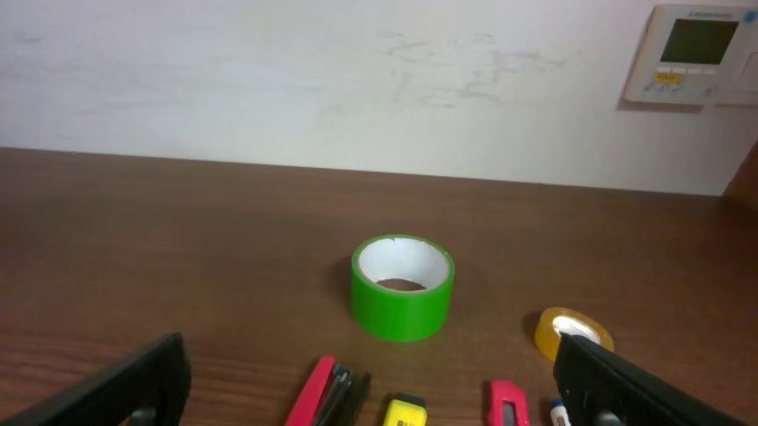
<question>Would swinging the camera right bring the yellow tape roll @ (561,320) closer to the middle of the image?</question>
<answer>Yes.</answer>
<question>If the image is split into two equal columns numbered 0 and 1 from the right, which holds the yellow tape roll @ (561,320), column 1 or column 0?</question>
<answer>Column 0.</answer>
